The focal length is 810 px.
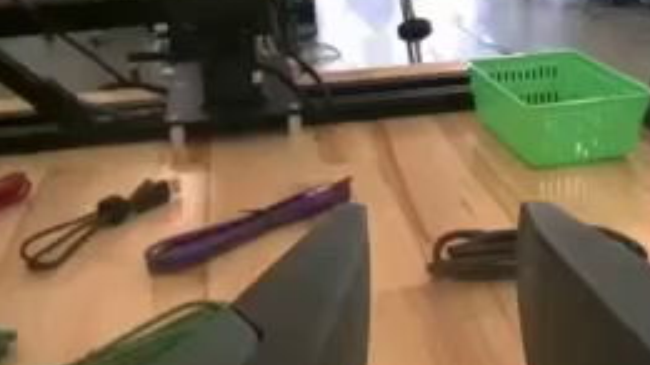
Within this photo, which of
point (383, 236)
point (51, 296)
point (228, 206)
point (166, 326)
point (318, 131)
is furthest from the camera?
point (318, 131)

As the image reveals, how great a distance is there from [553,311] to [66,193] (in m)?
0.612

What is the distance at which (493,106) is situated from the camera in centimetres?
70.1

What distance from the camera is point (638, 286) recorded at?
8.0cm

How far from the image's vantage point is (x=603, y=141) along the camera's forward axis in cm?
64.1

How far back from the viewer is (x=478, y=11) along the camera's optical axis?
4.669 m

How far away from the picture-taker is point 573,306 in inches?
3.31

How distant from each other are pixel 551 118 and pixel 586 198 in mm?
72

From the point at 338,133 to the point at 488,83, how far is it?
0.476 feet

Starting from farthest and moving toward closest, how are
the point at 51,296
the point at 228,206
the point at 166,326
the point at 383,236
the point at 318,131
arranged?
the point at 318,131, the point at 228,206, the point at 383,236, the point at 51,296, the point at 166,326

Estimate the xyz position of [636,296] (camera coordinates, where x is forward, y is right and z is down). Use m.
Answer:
(0.077, 0.030, 0.011)

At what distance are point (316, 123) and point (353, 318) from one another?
2.295ft

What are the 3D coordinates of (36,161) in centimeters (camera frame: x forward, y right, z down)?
(72.8, -25.2, -2.0)

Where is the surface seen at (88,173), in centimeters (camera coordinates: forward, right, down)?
(69.5, -19.6, -0.9)

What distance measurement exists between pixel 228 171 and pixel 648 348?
623mm

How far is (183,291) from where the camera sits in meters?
0.506

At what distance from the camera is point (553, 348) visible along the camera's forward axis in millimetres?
91

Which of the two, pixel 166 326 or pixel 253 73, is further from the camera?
pixel 253 73

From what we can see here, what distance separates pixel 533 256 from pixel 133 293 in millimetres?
437

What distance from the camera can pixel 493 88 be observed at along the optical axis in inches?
27.18

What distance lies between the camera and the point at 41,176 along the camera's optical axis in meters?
0.696

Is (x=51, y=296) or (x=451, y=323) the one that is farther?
(x=51, y=296)
